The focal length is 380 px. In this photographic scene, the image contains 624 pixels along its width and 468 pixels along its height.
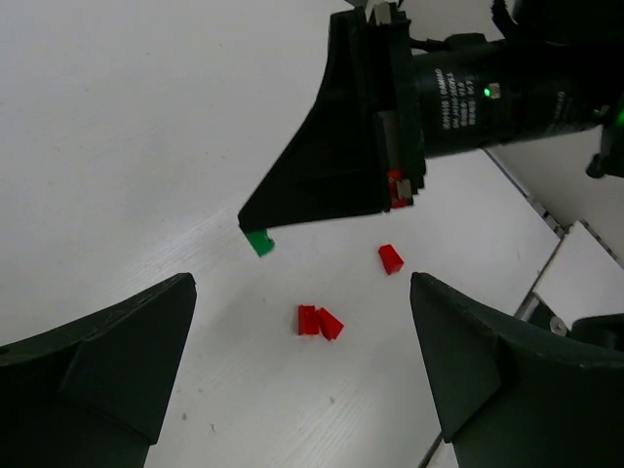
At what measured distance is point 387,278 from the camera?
1.515ft

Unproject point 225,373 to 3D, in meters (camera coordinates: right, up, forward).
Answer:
(-0.084, -0.127, 0.360)

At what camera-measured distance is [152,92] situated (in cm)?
43.0

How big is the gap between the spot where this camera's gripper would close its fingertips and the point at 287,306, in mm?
261

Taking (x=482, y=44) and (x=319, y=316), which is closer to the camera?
(x=482, y=44)

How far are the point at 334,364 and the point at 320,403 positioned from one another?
4.2cm

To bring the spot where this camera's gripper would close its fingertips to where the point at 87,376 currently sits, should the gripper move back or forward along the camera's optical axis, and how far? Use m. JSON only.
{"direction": "back", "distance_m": 0.068}

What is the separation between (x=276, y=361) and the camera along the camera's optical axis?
14.99 inches

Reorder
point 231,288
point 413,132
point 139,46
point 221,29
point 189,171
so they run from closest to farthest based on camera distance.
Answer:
point 413,132 < point 231,288 < point 189,171 < point 139,46 < point 221,29

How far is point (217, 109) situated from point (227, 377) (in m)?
0.303

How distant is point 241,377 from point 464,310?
0.307 metres

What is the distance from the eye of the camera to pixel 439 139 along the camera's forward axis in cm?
19.4

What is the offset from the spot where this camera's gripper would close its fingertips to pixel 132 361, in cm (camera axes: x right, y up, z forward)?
(-4.3, -1.6, -4.9)

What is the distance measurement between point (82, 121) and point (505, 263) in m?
0.560

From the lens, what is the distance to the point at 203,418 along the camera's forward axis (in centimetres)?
34.0

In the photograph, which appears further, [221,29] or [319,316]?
[221,29]

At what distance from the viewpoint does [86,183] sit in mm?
370

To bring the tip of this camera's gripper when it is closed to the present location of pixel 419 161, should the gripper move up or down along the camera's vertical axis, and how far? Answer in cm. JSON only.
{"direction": "up", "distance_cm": 5.4}

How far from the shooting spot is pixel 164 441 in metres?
0.323

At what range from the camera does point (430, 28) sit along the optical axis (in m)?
0.615

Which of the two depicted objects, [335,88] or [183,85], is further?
[183,85]

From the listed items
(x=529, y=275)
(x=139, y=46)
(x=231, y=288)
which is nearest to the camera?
(x=231, y=288)

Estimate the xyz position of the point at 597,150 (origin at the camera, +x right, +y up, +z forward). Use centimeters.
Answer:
(42.0, 13.2, 56.1)

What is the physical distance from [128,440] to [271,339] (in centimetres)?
29.2

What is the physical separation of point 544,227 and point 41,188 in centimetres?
67.4

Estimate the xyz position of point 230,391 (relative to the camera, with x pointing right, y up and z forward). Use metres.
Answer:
(-0.079, -0.142, 0.356)

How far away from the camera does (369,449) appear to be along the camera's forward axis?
385 millimetres
